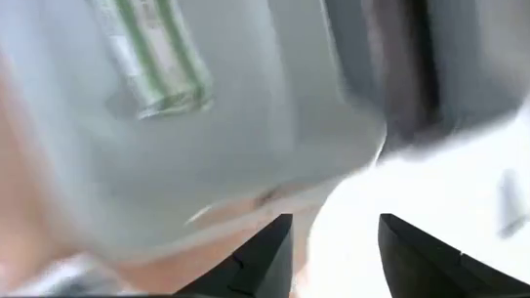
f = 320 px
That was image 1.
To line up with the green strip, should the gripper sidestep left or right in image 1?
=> left
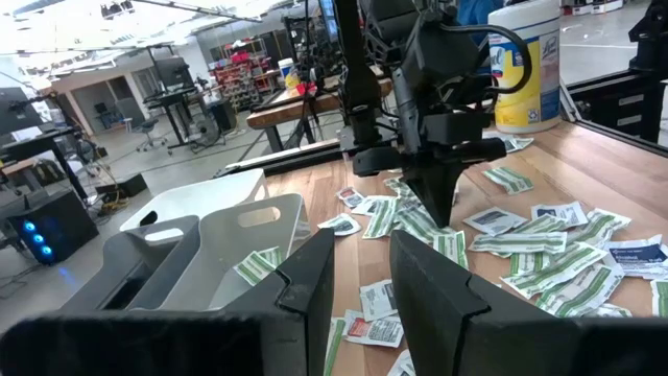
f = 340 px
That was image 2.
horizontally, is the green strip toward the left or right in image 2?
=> right
